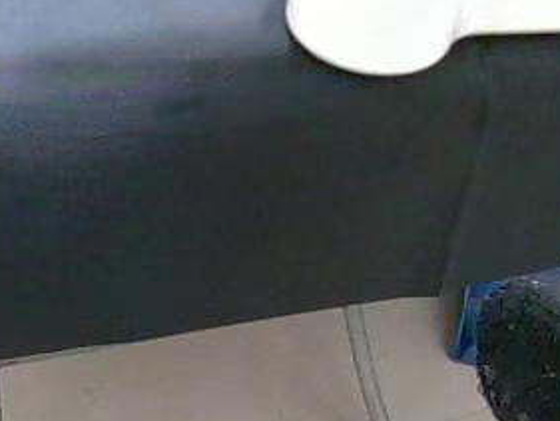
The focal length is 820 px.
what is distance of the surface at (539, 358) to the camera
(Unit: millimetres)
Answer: 91 mm
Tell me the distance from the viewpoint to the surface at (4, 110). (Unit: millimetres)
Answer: 273 mm
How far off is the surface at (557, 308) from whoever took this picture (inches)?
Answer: 3.6 in
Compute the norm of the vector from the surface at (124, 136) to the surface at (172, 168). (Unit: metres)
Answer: 0.022 m
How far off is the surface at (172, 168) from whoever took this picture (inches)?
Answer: 11.8 in
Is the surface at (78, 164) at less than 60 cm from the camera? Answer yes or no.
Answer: Yes
